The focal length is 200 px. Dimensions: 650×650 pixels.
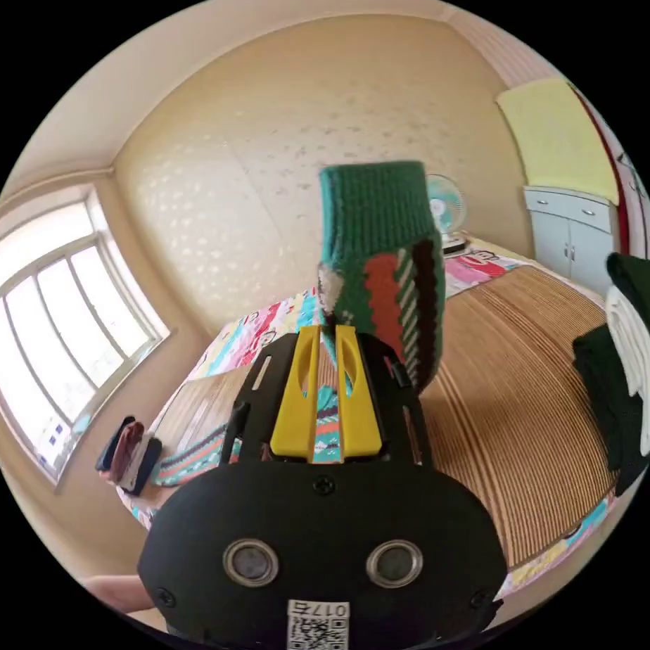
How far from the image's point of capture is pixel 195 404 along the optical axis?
91.3cm

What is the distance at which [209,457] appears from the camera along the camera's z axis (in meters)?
0.563

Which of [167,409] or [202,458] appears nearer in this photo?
[202,458]

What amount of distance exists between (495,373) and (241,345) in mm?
1373

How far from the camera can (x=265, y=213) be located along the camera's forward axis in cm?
132.9

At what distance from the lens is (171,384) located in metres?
1.440

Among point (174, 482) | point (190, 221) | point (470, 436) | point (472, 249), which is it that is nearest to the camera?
point (470, 436)

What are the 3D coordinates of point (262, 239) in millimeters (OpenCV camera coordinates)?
(-495, -675, 1433)

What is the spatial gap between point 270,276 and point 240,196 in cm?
70.3

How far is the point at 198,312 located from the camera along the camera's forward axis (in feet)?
6.049

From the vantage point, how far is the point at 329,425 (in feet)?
1.694

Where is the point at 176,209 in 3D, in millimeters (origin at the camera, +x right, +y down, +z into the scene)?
(-1331, -1059, 1311)

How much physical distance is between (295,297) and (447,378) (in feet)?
4.372

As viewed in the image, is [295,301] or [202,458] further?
[295,301]

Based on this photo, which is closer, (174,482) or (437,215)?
(174,482)

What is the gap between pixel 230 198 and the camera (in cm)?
127.2

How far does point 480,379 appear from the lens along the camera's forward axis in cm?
40.7

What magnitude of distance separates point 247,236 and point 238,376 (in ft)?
3.594

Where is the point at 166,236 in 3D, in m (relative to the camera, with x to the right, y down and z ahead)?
(-1.532, -0.879, 1.440)

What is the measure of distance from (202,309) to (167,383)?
31.96 inches

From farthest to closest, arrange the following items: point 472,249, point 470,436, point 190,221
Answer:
point 190,221, point 472,249, point 470,436

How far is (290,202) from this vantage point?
1281mm

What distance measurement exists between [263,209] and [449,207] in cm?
127.5
